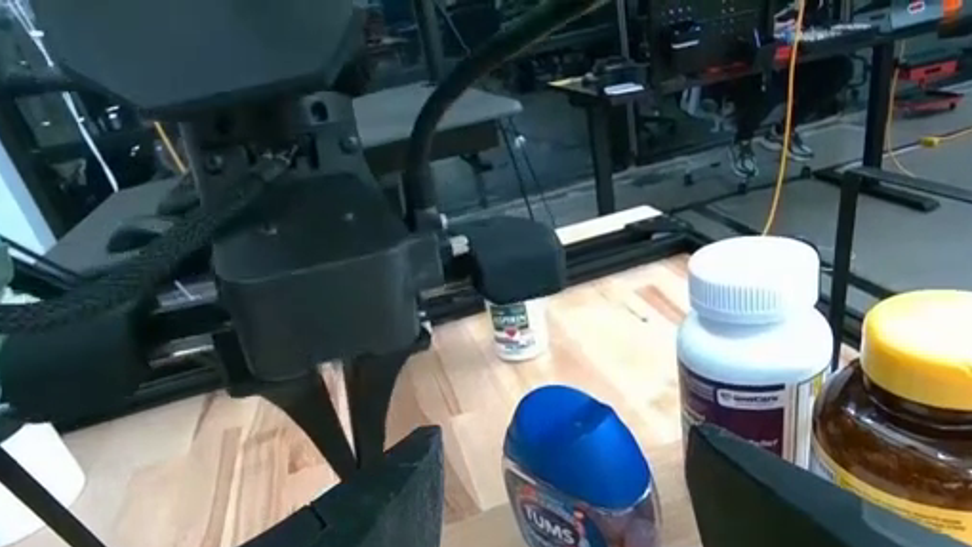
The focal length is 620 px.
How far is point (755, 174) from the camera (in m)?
3.246
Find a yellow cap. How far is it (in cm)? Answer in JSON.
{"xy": [955, 345], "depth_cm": 16.7}
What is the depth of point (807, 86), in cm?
255.3
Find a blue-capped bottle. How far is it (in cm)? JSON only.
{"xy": [578, 477], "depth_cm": 23.1}
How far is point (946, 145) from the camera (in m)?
3.279
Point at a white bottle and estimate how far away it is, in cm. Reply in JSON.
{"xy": [753, 332], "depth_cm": 24.2}
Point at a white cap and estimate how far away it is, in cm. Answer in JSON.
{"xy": [753, 283], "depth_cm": 23.5}
